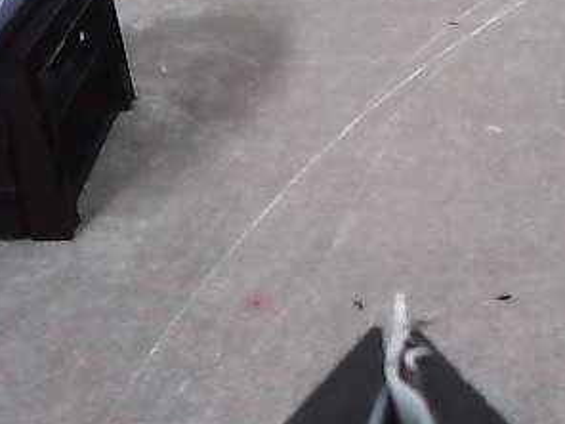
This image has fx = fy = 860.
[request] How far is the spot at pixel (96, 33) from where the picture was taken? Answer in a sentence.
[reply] I'd estimate 15.7 inches.
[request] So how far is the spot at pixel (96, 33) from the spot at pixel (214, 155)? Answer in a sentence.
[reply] I'd say 3.0 inches.
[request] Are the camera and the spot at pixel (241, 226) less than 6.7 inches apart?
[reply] nope
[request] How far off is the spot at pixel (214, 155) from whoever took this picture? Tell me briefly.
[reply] 15.8 inches, roughly.
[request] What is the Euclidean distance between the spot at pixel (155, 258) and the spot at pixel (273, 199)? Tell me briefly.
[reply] ~2.2 inches
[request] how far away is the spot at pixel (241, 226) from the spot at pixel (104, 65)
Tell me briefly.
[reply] About 4.5 inches apart.
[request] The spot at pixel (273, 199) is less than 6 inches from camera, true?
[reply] nope
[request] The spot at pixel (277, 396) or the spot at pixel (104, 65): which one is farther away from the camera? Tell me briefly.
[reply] Looks like the spot at pixel (104, 65).
